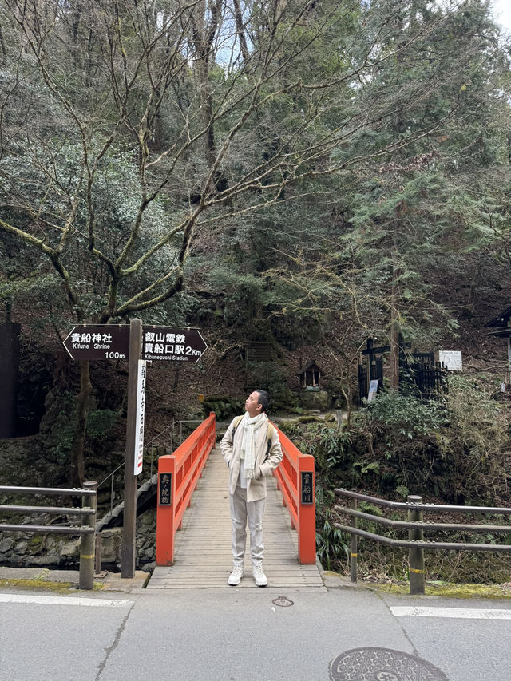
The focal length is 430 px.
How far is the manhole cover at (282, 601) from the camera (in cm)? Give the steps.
Edge pixels: (272, 602), (293, 602)
Real size ≈ 20.6 cm
Size in the image = 293 − 272 = 21 px
Distance from the camera = focal length × real size ÷ size in the image = 430 × 20.6 ÷ 21 = 421.8 cm
